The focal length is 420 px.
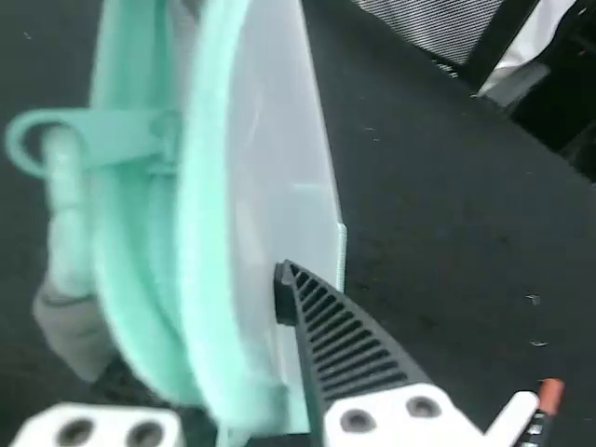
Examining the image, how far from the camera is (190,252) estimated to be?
0.09 meters

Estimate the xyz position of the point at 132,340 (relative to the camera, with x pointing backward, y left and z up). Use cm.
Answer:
(-8.7, 3.3, -2.5)

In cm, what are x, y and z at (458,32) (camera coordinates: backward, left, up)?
(-55.5, -21.6, 24.1)

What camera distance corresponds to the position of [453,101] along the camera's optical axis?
0.41m

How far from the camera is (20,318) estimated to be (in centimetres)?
22.5

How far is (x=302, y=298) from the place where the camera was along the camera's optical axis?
11.3 centimetres

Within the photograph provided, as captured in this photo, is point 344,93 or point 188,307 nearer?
point 188,307

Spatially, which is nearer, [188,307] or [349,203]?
[188,307]

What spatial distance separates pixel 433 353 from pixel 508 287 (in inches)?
3.38

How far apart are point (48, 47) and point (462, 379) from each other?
0.39 meters

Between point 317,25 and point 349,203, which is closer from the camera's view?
point 349,203

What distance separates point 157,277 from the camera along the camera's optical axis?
92 mm

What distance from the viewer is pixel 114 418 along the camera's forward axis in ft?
0.25

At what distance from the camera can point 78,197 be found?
0.303 feet

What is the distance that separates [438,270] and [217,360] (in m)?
0.24

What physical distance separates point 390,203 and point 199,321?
0.844 ft

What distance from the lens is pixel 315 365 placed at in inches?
3.47
